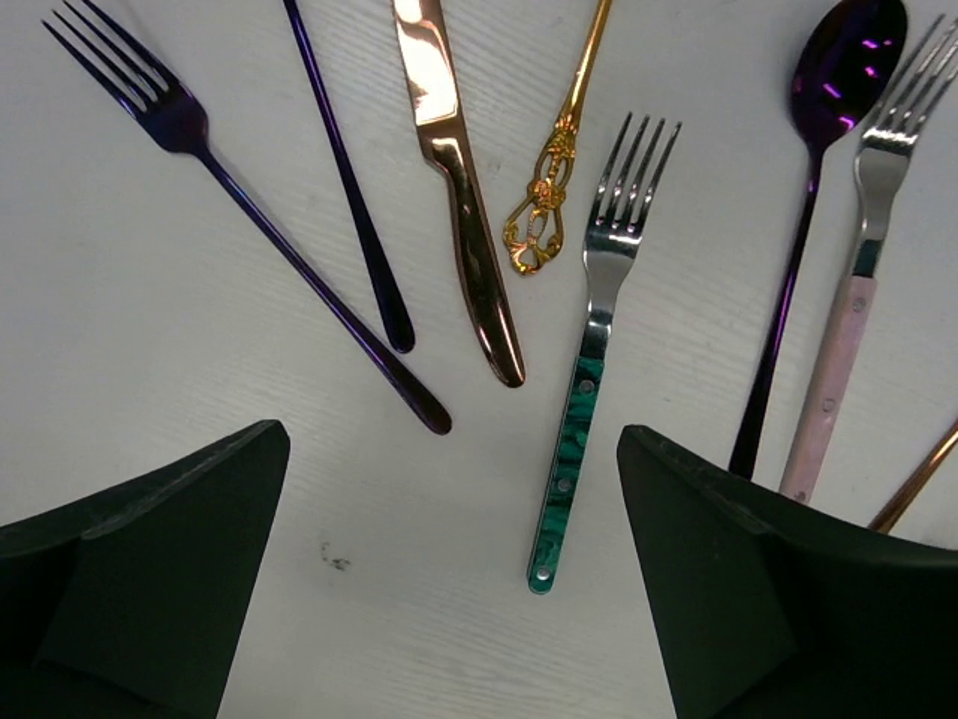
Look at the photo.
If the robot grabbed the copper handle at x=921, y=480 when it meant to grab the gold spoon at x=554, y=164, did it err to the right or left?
right
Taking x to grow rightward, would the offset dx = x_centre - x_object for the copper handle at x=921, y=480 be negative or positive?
negative
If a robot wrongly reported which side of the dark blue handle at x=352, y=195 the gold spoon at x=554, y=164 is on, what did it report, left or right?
left
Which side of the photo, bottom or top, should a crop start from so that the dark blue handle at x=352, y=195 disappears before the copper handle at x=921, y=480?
top
